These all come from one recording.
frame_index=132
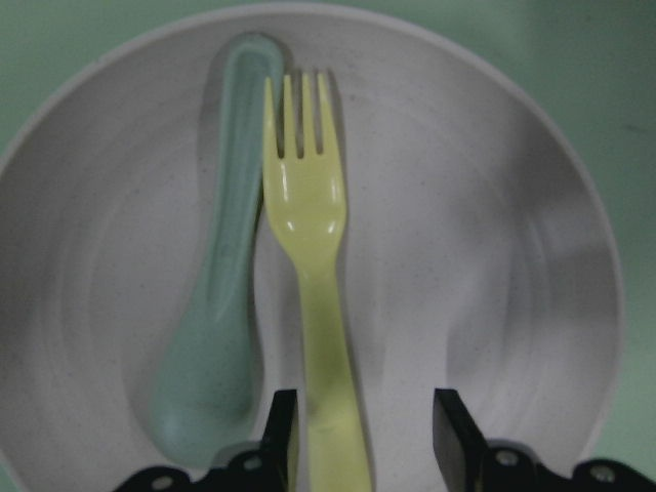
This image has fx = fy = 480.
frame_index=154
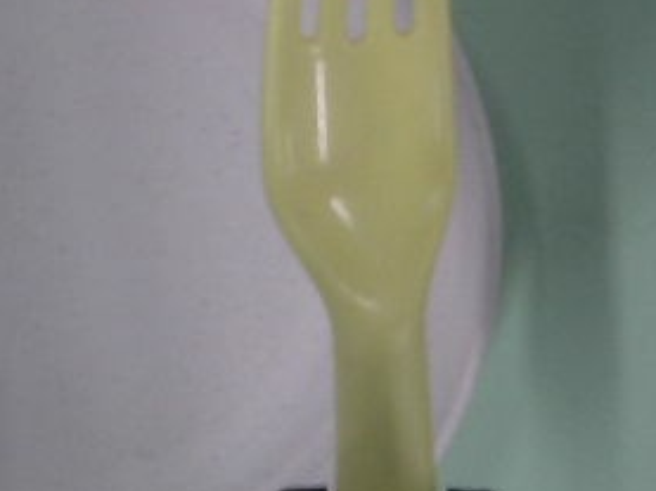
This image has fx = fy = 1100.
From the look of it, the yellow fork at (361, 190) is 159 mm from the camera.
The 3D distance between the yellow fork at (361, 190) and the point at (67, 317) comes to 110 mm.
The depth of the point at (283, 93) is 160 mm.
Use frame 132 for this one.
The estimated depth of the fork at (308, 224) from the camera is 148 mm.
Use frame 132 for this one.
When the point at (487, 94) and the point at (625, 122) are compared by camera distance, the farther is the point at (625, 122).
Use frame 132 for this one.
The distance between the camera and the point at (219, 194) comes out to 150 mm.
